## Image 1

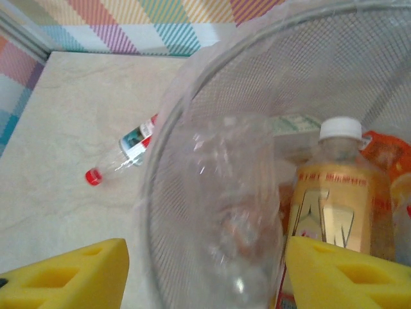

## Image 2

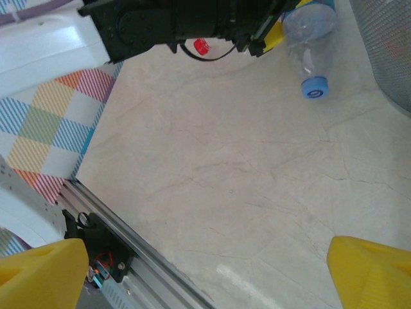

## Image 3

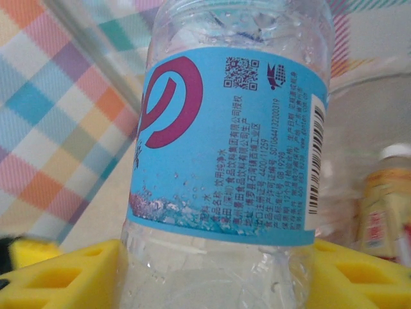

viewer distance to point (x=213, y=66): 6.8 cm.
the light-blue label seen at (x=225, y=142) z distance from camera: 6.5 cm.
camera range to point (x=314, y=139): 7.3 cm.
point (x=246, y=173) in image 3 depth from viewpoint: 6.3 cm.
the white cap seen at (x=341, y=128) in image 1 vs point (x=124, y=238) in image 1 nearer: The white cap seen at (x=341, y=128) in image 1.
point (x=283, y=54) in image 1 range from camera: 18.8 cm.
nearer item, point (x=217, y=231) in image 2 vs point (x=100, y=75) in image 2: Point (x=217, y=231) in image 2.
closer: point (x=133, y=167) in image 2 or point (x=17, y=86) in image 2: Point (x=17, y=86) in image 2.
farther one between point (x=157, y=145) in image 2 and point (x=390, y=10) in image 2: Point (x=157, y=145) in image 2.
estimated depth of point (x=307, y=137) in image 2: 35.8 cm.
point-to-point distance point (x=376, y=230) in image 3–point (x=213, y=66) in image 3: 23.6 cm.
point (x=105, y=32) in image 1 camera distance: 58.0 cm.
